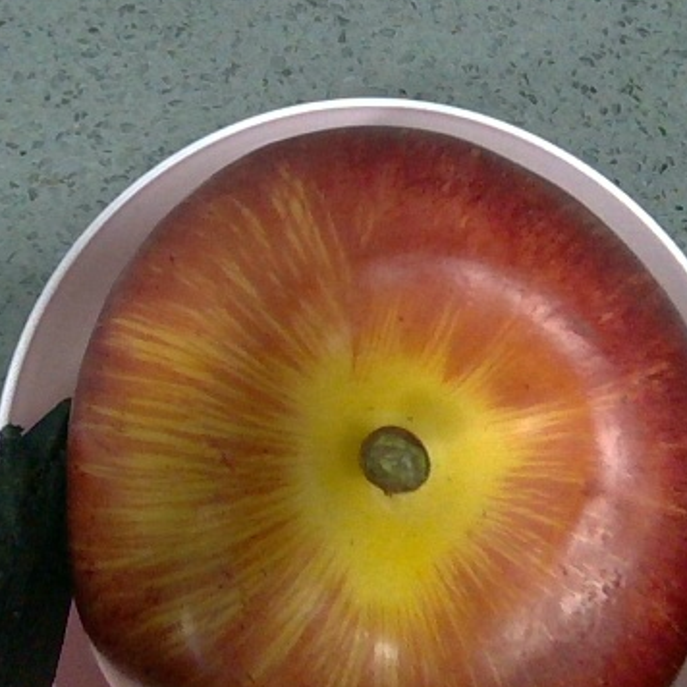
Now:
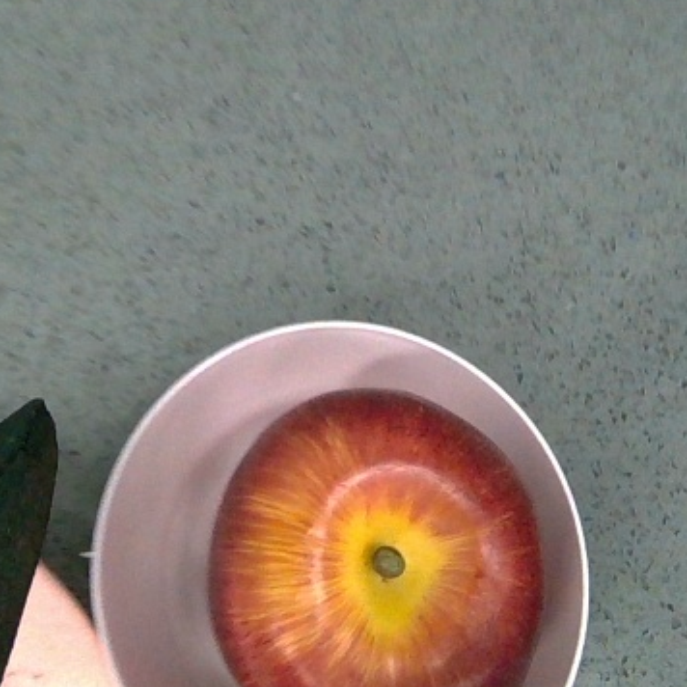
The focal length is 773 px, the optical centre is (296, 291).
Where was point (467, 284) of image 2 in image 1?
[545, 68]
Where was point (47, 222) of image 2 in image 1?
out of view
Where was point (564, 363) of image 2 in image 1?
[681, 176]
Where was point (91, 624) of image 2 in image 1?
hidden
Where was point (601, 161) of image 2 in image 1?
out of view
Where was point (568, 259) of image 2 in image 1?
[686, 31]
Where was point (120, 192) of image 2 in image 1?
out of view
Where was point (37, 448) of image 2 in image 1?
on the gripper
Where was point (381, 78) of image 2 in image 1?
out of view
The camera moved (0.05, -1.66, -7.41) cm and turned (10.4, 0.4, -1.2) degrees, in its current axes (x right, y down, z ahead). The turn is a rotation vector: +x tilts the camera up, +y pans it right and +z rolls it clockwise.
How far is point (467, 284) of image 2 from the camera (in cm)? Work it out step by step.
In image 1: (545, 68)
Lens distortion: small
Corrected for the turn = (545, 68) rotated by (-10.4, -0.4, 1.2) degrees = (534, 219)
Shift in x = 534 - 467 = 67 px
Pixels from centre = 534 - 296 = 238 px
Depth = (focal length * move right - pixels from centre * move ahead) / shift = (773 * 0.05 - 238 * (-7.41)) / 67 = (38.65 - (-1763.58)) / 67 = 1802.23 / 67 = 26.9 cm
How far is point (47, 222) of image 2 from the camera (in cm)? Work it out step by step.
In image 1: out of view, so can't triangulate
Estimated depth ≈ 27.7 cm
